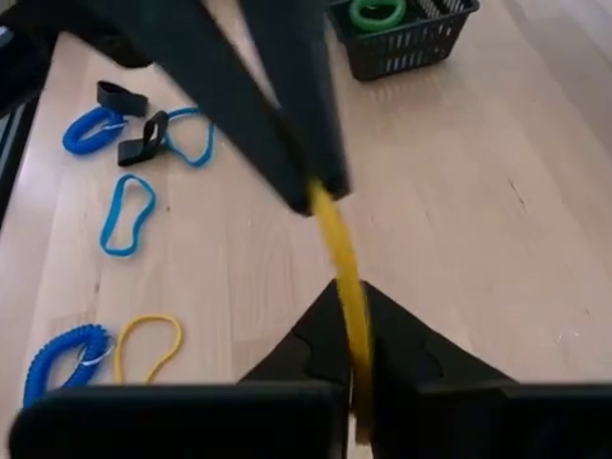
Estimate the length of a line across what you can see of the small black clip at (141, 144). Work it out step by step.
True span: about 5.3 cm
Opposite edges: (118, 164), (167, 124)
Span in pixels = sqrt((167 - 118)^2 + (164 - 124)^2) = 63 px
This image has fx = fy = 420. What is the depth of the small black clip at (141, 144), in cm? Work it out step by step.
Distance from the camera = focal length * true span / span in pixels = 420 * 5.3 / 63 = 35.3 cm
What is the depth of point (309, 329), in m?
0.07
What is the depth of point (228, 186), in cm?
32.6
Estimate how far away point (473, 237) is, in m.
0.28
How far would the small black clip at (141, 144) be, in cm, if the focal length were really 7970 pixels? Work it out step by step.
Distance from the camera = focal length * true span / span in pixels = 7970 * 5.3 / 63 = 670.5 cm
